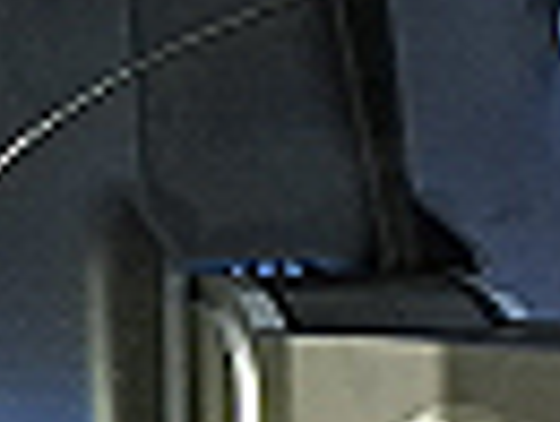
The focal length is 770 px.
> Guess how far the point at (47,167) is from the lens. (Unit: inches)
16.6 inches.
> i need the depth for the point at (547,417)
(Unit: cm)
25.6 centimetres.
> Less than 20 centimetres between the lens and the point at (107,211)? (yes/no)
No.
